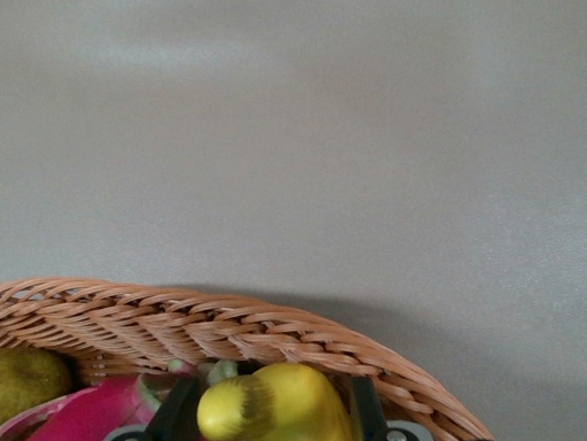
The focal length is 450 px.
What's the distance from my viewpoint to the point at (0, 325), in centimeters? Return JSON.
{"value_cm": 21.6}
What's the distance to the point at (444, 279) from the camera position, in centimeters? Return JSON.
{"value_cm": 22.2}
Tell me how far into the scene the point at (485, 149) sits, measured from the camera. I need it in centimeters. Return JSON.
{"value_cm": 22.8}
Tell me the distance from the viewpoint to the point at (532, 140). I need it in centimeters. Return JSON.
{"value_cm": 22.3}
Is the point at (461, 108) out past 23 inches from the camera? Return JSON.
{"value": false}
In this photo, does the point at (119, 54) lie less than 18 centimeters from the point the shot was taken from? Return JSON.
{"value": false}
